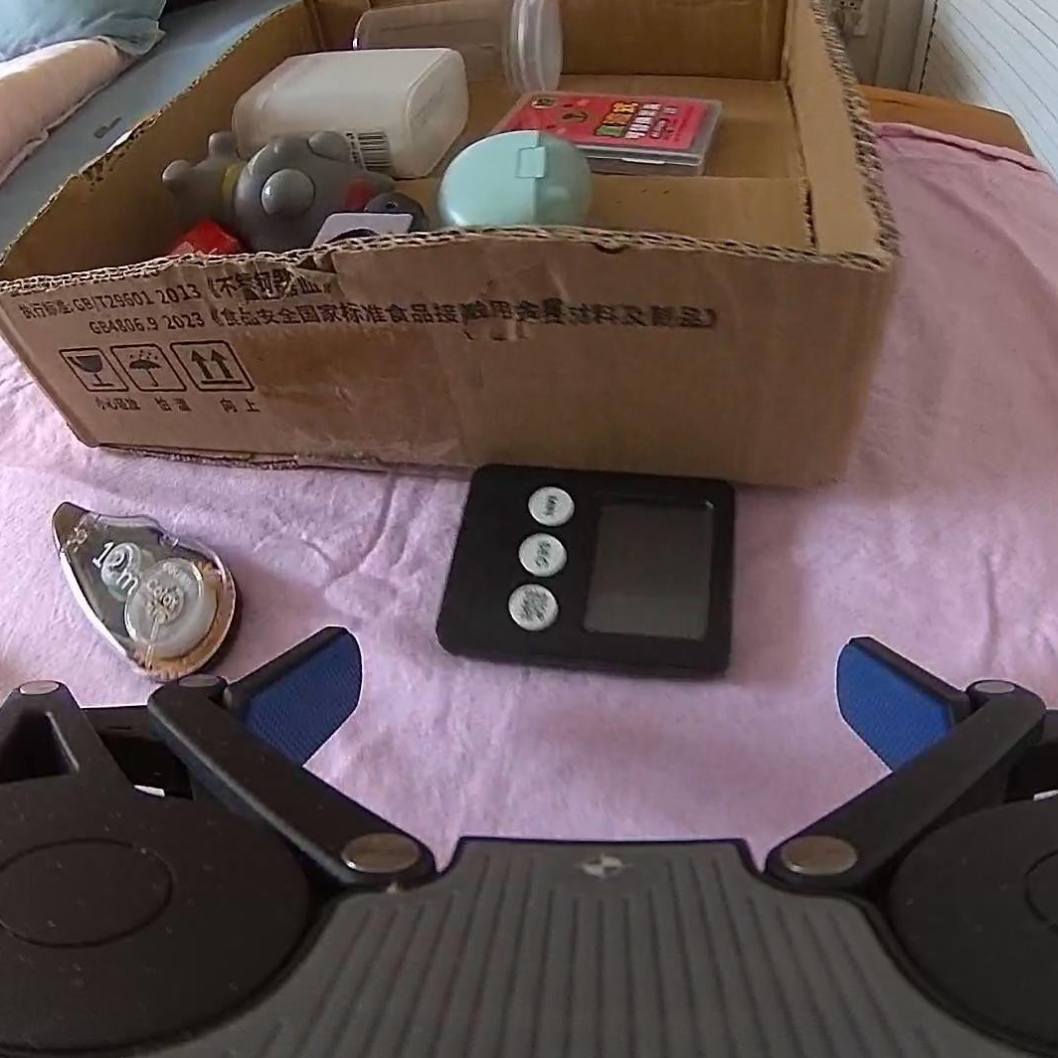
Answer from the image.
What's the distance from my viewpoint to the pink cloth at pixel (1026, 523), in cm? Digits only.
18
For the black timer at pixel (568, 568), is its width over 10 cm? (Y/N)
N
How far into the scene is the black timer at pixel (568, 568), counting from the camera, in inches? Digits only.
7
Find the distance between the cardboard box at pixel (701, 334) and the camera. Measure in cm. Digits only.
15
